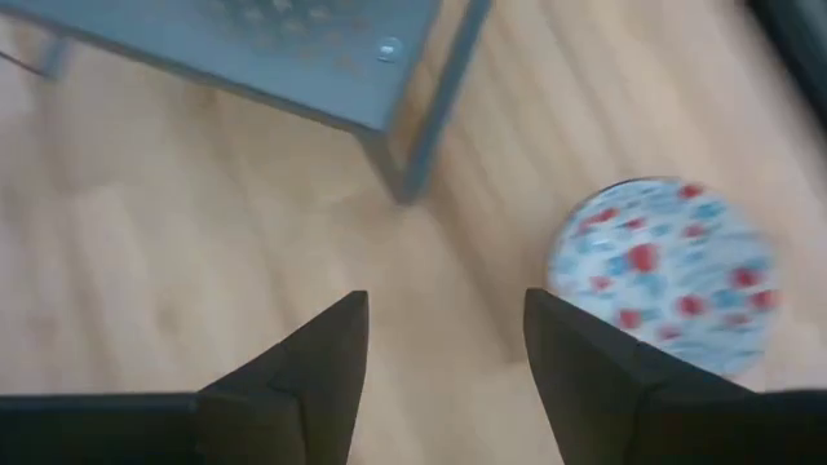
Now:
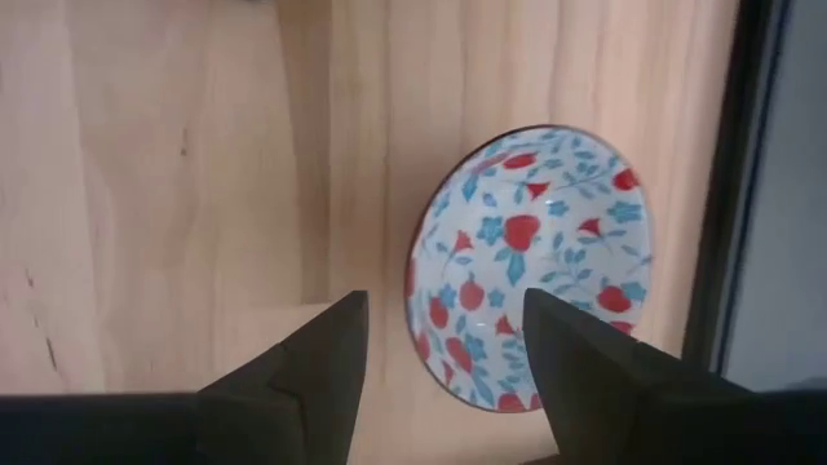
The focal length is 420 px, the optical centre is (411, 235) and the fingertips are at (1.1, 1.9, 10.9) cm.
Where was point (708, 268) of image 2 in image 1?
out of view
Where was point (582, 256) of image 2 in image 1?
[702, 259]
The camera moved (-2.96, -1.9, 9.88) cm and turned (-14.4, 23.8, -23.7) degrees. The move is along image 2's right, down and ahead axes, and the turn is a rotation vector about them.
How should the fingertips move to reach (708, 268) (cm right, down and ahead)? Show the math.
Same point in image 1: out of view, so can't triangulate
Depth ≈ 27.6 cm
Right of the camera ≈ 19.8 cm
Down from the camera ≈ 2.1 cm
From the fingertips = (right, down, depth) - fingertips = (19.8, 2.1, 27.6) - (1.1, 1.9, 10.9) = (18.7, 0.2, 16.7) cm
If I closed now, would that point be between the fingertips? no
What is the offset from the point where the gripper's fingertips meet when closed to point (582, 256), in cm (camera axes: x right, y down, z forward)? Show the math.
Same point in image 1: (702, 259)
Lens distortion: small
With the camera's turn undone = (702, 259) rotated by (14.4, -23.8, 23.7) degrees = (486, 223)
Disparity in x = 486 - 582 = -96 px
Pixels from centre = 486 - 411 = 75 px
Depth = (focal length * move right - pixels from centre * move ahead) / disparity = (420 * (-2.96) - 75 * 9.88) / (-96) = (-1243.2 - 741) / (-96) = -1984.2 / (-96) = 20.7 cm
Right of the camera = (x - centre x) * depth / focal length = (582 - 411) * 20.7 / 420 = 8.4 cm
Down from the camera = (y - centre y) * depth / focal length = (256 - 235) * 20.7 / 420 = 1.0 cm
From the fingertips = (right, down, depth) - fingertips = (8.4, 1.0, 20.7) - (1.1, 1.9, 10.9) = (7.3, -0.9, 9.8) cm
If I closed now, would that point be between the fingertips? no
